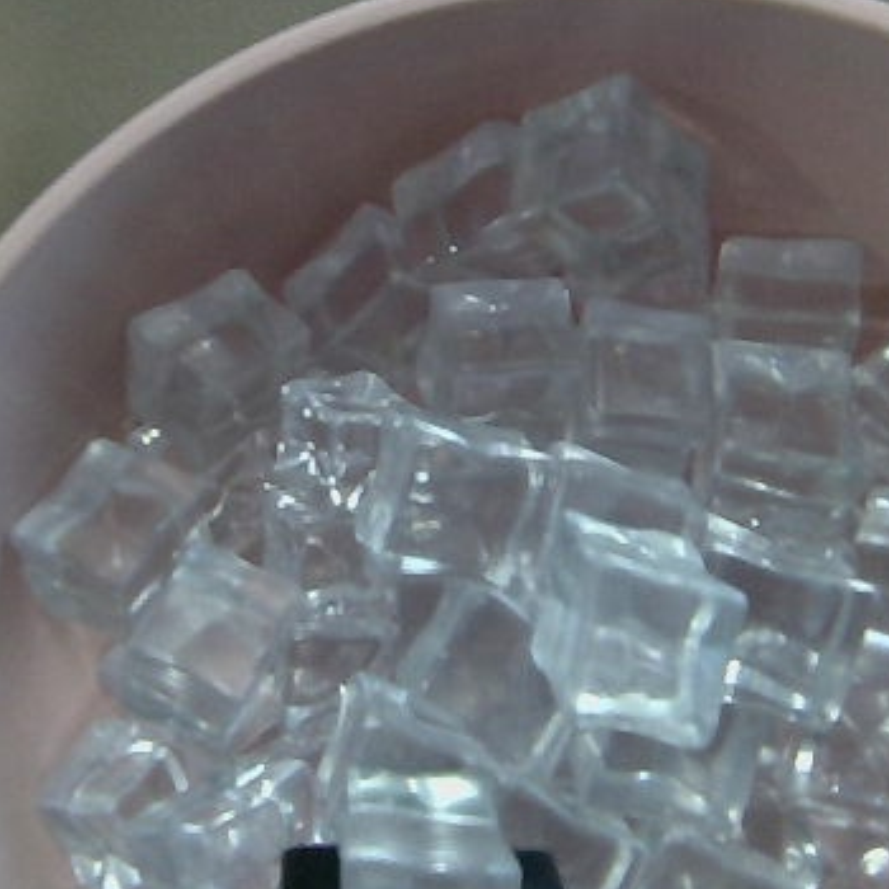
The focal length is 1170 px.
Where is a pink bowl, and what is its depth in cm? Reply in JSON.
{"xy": [859, 118], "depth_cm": 16.4}
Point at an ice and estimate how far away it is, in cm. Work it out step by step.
Pixel: (97, 542)
Edges: (46, 603), (159, 459)
Span in the image = √((159 - 46)² + (603 - 459)²) = 183 px
True span ≈ 2.9 cm
Depth = focal length · true span / span in the image = 1170 · 2.9 / 183 = 18.5 cm
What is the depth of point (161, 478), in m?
0.193
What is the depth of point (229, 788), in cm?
18.3
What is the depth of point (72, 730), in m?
0.195
